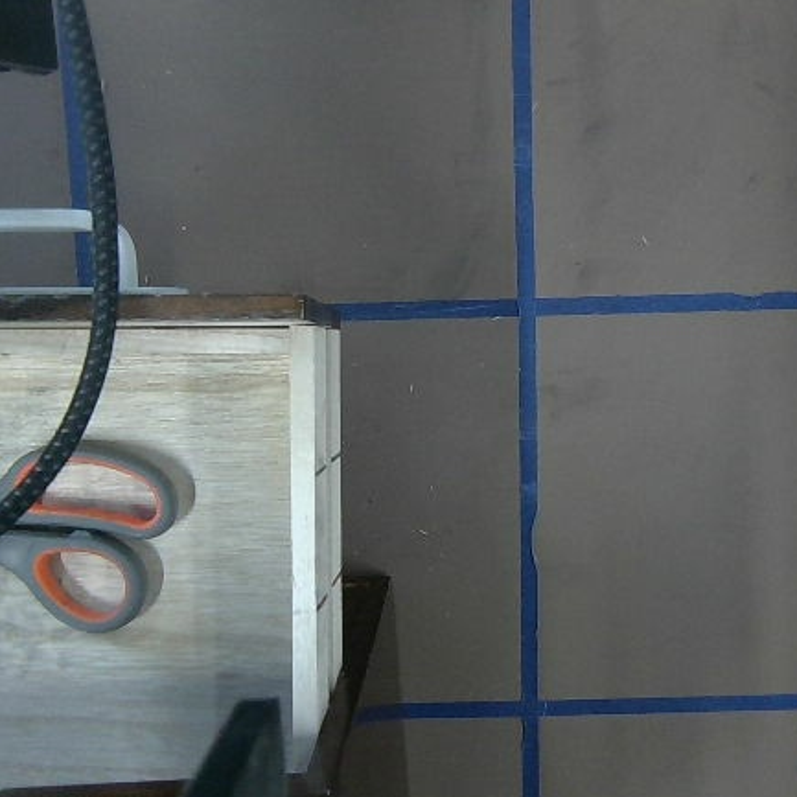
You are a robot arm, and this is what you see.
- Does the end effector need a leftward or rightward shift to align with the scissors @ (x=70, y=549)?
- left
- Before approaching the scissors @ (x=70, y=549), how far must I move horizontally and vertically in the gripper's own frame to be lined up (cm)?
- 18.4 cm left, 2.6 cm down
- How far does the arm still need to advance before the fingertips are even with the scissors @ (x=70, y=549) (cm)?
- approximately 19.7 cm
